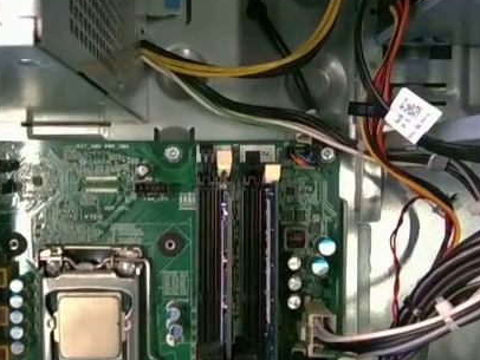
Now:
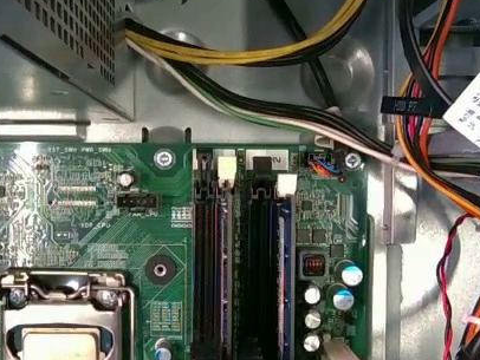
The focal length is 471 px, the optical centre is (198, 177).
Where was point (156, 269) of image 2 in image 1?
[167, 244]
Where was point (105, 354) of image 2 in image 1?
[126, 313]
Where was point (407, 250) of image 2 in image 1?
[374, 227]
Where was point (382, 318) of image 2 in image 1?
[354, 285]
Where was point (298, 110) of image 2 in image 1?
[283, 112]
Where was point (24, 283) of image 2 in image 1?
[58, 256]
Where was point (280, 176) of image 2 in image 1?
[267, 166]
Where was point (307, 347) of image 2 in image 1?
[291, 305]
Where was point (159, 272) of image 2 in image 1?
[169, 246]
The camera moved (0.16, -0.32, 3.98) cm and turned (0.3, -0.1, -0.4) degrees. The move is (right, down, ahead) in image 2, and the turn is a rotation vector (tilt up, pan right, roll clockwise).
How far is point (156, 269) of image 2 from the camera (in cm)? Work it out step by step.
In image 1: (167, 244)
Lens distortion: small
With the camera's turn undone = (167, 244) rotated by (-0.3, 0.1, 0.4) degrees = (167, 246)
Parallax in y = 246 - 269 = -23 px
Pixels from centre = 246 - 177 = 69 px
Depth = (focal length * move down - pixels from centre * move ahead) / parallax = (471 * (-0.32) - 69 * 3.98) / (-23) = (-150.72 - 274.62) / (-23) = -425.34 / (-23) = 18.5 cm
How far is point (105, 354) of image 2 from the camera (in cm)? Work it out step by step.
In image 1: (126, 313)
Lens distortion: small
With the camera's turn undone = (126, 313) rotated by (-0.3, 0.1, 0.4) degrees = (126, 315)
Parallax in y = 315 - 354 = -39 px
Pixels from centre = 315 - 177 = 138 px
Depth = (focal length * move down - pixels from centre * move ahead) / parallax = (471 * (-0.32) - 138 * 3.98) / (-39) = (-150.72 - 549.24) / (-39) = -699.96 / (-39) = 17.9 cm
